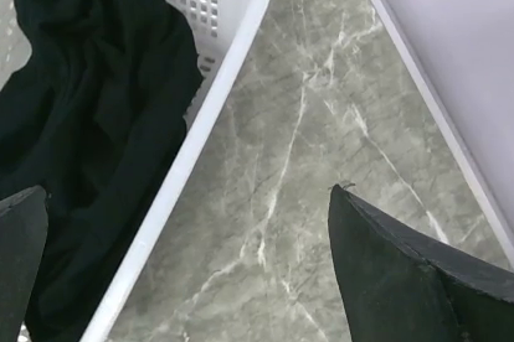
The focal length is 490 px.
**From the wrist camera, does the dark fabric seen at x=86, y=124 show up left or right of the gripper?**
left

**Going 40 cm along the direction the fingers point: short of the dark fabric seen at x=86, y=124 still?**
Nope.

